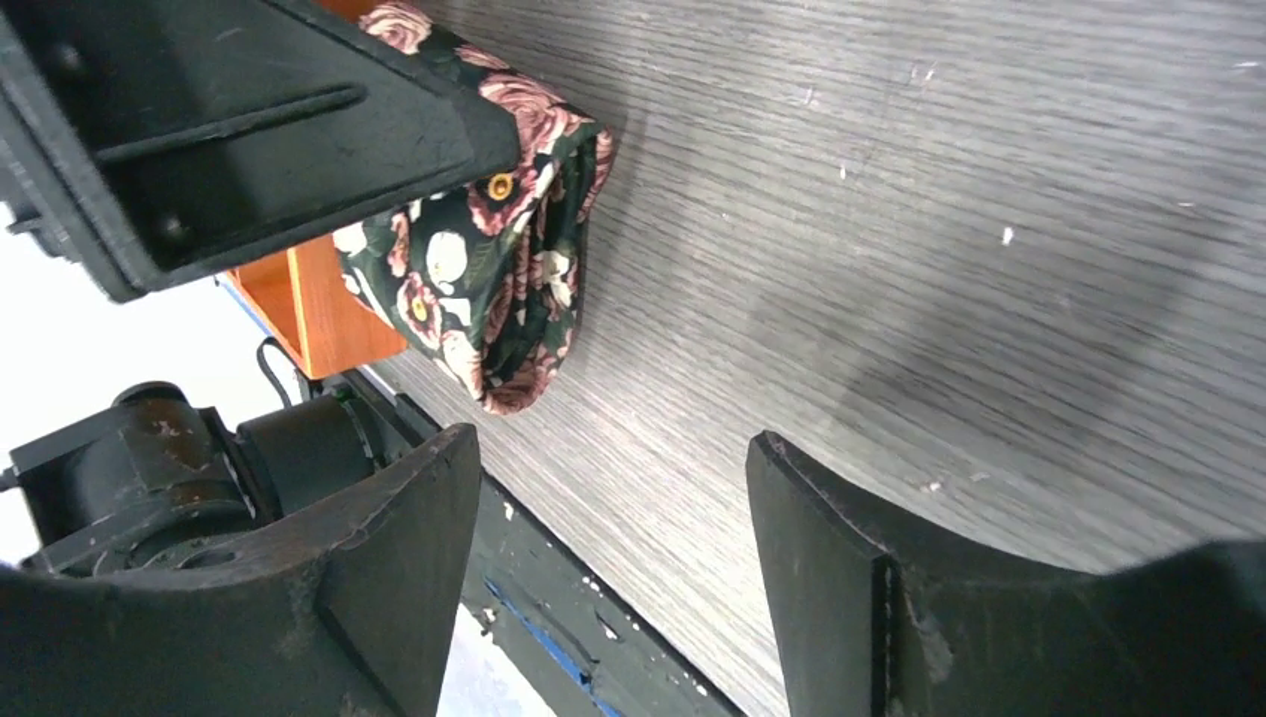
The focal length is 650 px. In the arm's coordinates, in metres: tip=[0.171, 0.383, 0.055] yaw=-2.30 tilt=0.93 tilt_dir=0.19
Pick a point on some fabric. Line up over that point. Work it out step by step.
Fabric: at (459, 262)
Spot straight below the gripper: (726, 394)
Offset right in the picture ≈ -0.048 m
Offset up in the picture ≈ 0.037 m
Picture right, in the arm's axes = (cos(yaw), sin(yaw)) = (cos(-2.30), sin(-2.30)) = (-0.666, -0.746)
Picture up, in the arm's axes = (-sin(yaw), cos(yaw)) = (0.746, -0.666)
Move = offset right * picture right + offset up * picture up = -0.048 * (-0.666, -0.746) + 0.037 * (0.746, -0.666) = (0.060, 0.011) m
Target = tip + move = (0.171, 0.383) + (0.060, 0.011) = (0.231, 0.394) m
Length of the move = sqrt(0.060^2 + 0.011^2) = 0.061 m
Lined up already (within 0.02 m)? 0.061 >= 0.02, so no
